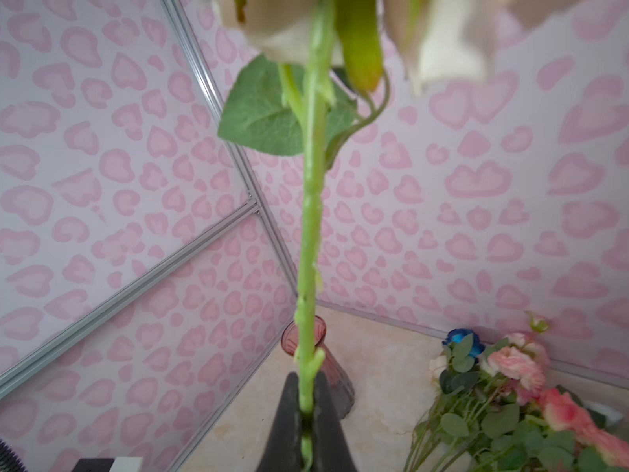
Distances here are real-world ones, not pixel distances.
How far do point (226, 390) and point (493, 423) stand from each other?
0.692m

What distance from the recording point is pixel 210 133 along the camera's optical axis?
746 mm

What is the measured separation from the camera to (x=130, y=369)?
616 millimetres

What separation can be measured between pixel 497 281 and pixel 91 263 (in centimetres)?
86.0

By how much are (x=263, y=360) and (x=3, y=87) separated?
0.820m

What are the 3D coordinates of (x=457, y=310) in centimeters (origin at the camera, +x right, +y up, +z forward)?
(33.9, -16.6, 64.5)

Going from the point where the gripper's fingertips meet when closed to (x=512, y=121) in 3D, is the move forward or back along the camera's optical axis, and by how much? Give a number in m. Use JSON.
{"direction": "forward", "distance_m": 0.322}

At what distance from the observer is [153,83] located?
63.6cm

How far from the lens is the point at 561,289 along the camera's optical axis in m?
0.491

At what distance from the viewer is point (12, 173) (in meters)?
0.469

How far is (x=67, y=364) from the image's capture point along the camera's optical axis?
531mm

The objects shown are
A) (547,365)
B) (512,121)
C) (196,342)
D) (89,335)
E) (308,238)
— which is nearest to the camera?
(308,238)

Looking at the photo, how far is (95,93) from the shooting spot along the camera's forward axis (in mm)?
556

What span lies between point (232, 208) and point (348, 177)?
1.245 ft

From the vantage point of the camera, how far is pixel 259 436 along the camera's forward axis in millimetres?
621

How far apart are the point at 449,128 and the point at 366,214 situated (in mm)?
251

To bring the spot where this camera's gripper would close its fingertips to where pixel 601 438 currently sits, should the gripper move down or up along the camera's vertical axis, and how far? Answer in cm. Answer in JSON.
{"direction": "down", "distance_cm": 19.7}

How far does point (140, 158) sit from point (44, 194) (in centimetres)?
19.4

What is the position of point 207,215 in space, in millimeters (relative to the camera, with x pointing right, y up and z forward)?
(-310, 54, 748)

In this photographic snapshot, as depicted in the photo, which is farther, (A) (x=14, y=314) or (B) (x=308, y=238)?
(A) (x=14, y=314)

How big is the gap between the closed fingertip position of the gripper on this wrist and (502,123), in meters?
0.492

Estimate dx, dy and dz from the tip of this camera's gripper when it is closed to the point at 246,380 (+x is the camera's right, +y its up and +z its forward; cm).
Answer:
(-20.1, -35.8, 69.3)

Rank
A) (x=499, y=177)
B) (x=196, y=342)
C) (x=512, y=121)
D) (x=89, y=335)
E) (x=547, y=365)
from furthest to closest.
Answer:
1. (x=196, y=342)
2. (x=89, y=335)
3. (x=547, y=365)
4. (x=499, y=177)
5. (x=512, y=121)

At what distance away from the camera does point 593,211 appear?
16.24 inches

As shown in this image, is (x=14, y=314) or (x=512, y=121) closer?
(x=512, y=121)

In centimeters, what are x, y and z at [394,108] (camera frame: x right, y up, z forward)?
(14.9, 22.3, 50.2)

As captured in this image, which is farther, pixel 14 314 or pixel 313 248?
pixel 14 314
